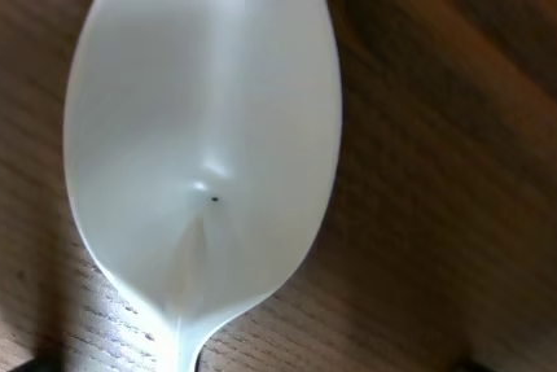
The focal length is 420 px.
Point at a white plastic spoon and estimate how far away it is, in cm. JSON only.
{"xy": [204, 156], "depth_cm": 6.9}
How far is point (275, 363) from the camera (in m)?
0.096
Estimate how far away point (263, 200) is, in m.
0.073
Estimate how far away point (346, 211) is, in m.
0.076
